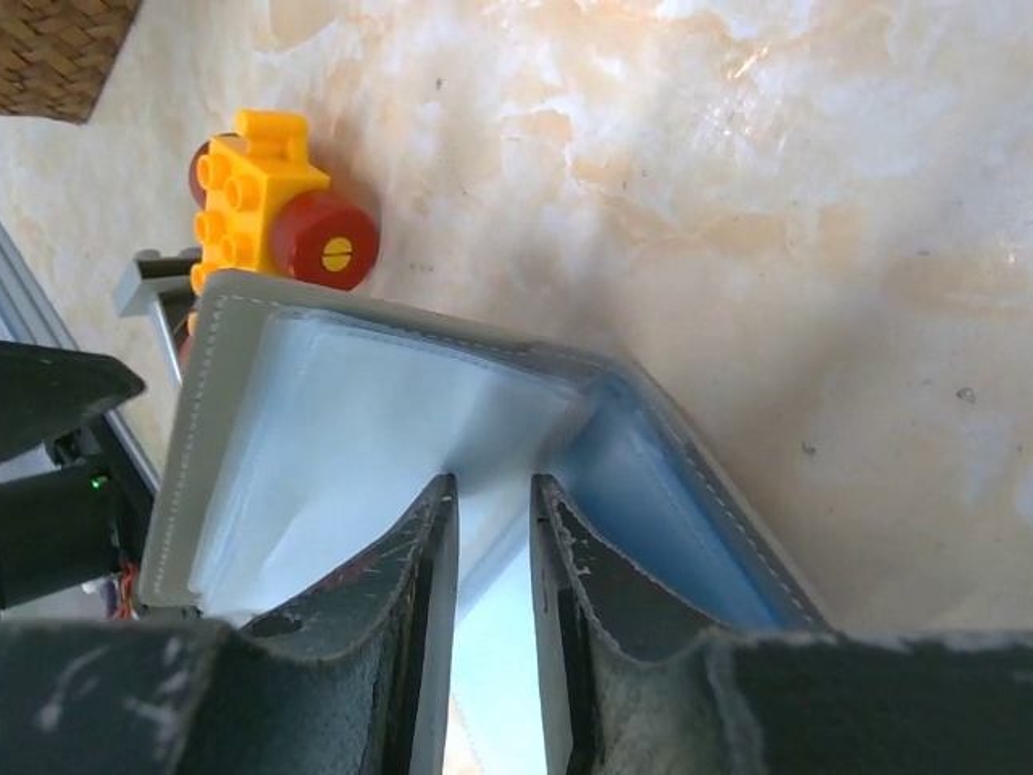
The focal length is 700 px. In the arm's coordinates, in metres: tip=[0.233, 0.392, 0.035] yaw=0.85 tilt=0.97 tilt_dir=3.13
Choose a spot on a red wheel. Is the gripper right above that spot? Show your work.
Red wheel: at (325, 238)
Where the gripper would land: (495, 488)
Error right in the picture ≈ -0.061 m
Error up in the picture ≈ 0.053 m
Picture right, in the arm's axes = (cos(yaw), sin(yaw)) = (cos(0.85), sin(0.85)) = (0.660, 0.751)
Picture up, in the arm's axes = (-sin(yaw), cos(yaw)) = (-0.751, 0.660)
Move = error right · picture right + error up · picture up = -0.061 · (0.660, 0.751) + 0.053 · (-0.751, 0.660) = (-0.080, -0.011) m
Target = tip + move = (0.233, 0.392) + (-0.080, -0.011) = (0.153, 0.381) m
Length of the move = √((-0.080)² + (-0.011)²) = 0.081 m
Lined up (within 0.02 m)? 0.081 ≥ 0.02, so no
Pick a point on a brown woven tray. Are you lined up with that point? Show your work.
Brown woven tray: at (12, 57)
Where the gripper would land: (495, 488)
Error right in the picture ≈ -0.237 m
Error up in the picture ≈ 0.123 m
Picture right, in the arm's axes = (cos(yaw), sin(yaw)) = (cos(0.85), sin(0.85)) = (0.660, 0.751)
Picture up, in the arm's axes = (-sin(yaw), cos(yaw)) = (-0.751, 0.660)
Move = error right · picture right + error up · picture up = -0.237 · (0.660, 0.751) + 0.123 · (-0.751, 0.660) = (-0.249, -0.097) m
Target = tip + move = (0.233, 0.392) + (-0.249, -0.097) = (-0.016, 0.295) m
Length of the move = √((-0.249)² + (-0.097)²) = 0.267 m
Lined up (within 0.02 m)? 0.267 ≥ 0.02, so no
